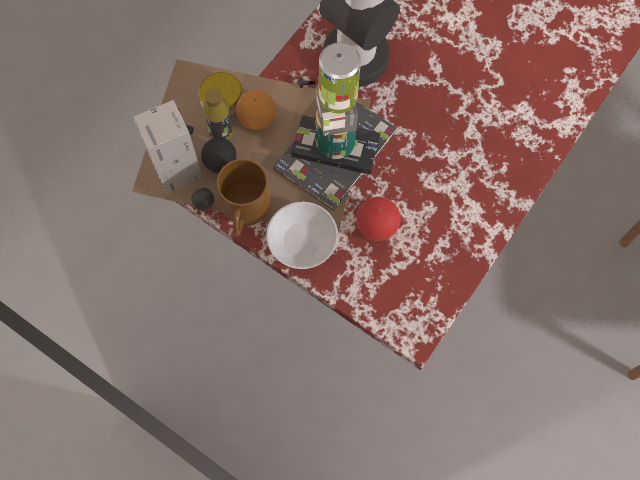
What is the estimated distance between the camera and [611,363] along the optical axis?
2373 mm

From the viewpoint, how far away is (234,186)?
5.411 feet

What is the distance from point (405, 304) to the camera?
157.8cm

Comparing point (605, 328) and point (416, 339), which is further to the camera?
point (605, 328)

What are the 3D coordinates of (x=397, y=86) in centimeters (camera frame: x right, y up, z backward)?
(15.3, 30.4, -172.8)

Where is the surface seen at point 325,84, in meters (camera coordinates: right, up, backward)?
(0.009, 0.249, -1.397)

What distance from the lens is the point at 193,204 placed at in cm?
161.2

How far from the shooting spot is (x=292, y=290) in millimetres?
2438

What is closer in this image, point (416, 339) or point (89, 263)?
point (416, 339)

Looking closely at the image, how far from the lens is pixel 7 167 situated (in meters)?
2.56

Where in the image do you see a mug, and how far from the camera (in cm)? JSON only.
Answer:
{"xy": [243, 189], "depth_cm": 164.7}

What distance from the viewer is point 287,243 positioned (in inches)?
63.44

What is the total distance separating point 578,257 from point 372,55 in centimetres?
108.4

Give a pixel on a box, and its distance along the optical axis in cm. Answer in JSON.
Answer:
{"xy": [169, 146], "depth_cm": 149.0}

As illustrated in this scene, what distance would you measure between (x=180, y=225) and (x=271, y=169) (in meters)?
0.90

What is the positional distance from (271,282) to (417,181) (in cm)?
88.0

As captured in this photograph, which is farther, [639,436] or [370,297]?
[639,436]

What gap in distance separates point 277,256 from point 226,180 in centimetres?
17.0

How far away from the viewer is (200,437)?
2.30 m
